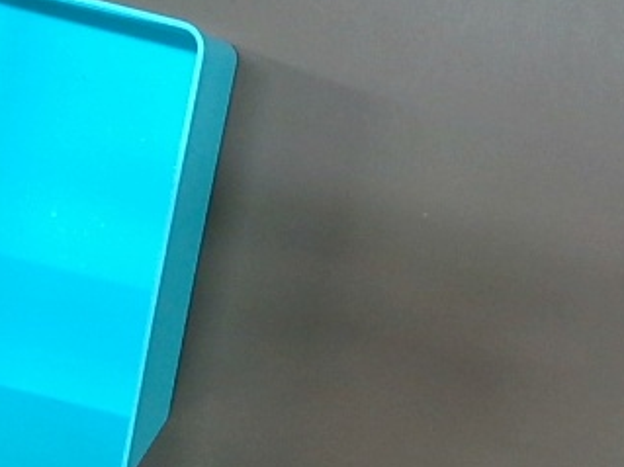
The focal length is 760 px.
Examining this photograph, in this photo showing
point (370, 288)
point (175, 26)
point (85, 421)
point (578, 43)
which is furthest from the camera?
point (85, 421)

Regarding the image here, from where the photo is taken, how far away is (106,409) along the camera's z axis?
0.630 m

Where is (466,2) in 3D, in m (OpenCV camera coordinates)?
(0.108, -0.162, 0.516)

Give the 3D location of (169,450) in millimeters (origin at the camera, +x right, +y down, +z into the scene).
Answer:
(-110, 171, 632)

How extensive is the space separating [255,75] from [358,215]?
0.414 feet

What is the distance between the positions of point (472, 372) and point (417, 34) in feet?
0.839

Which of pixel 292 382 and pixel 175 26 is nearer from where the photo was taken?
pixel 175 26

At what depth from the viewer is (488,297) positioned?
21.93 inches

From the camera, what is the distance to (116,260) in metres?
0.604

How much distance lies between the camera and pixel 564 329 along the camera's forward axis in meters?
0.551

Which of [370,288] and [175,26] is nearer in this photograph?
[175,26]

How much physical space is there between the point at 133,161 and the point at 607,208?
0.350 meters

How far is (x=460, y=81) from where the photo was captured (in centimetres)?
52.8

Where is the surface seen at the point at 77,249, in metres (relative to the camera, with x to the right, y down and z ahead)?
(-0.174, 0.011, 0.608)

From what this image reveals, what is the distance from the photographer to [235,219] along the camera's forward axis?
22.90 inches

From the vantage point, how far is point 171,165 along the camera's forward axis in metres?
0.581

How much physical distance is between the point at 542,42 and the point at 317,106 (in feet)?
0.548

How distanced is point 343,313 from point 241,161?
0.137 m

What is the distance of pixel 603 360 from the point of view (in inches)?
21.64

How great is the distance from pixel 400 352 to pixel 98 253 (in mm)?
240

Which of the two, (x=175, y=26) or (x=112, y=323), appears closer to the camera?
(x=175, y=26)

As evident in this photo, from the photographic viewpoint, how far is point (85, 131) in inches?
23.14

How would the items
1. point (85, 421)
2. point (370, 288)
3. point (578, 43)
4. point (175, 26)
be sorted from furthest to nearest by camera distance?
point (85, 421)
point (370, 288)
point (578, 43)
point (175, 26)
